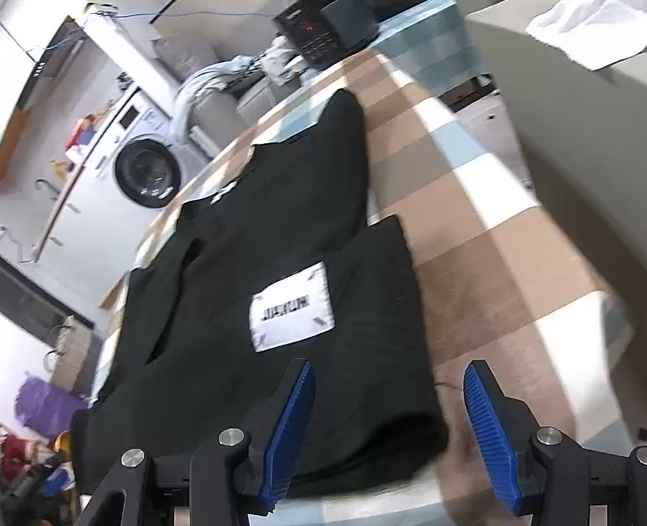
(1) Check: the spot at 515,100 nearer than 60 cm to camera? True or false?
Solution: true
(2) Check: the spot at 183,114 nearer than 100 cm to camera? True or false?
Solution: false
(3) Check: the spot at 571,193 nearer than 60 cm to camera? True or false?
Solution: true
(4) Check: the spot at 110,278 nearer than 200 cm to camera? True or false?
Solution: false
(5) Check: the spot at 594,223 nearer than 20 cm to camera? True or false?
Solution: false
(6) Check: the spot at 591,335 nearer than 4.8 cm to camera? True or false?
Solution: false
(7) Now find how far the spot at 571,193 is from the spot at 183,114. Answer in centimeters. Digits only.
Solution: 182.6
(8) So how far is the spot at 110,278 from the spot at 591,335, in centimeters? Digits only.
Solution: 337.0
